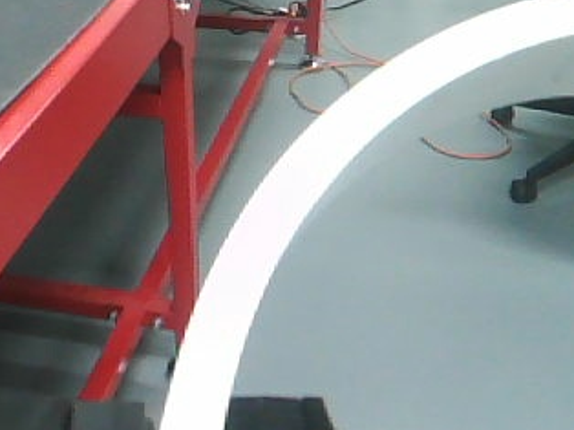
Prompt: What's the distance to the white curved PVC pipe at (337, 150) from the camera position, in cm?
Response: About 12.2 cm.

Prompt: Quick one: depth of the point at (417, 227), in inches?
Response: About 113.1 in.

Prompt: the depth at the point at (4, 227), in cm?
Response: About 73.0 cm.

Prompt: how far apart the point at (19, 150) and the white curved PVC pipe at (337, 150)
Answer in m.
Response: About 0.673 m.

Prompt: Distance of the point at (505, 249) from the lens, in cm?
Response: About 276.8 cm.

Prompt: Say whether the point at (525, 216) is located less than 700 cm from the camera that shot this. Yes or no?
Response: Yes.

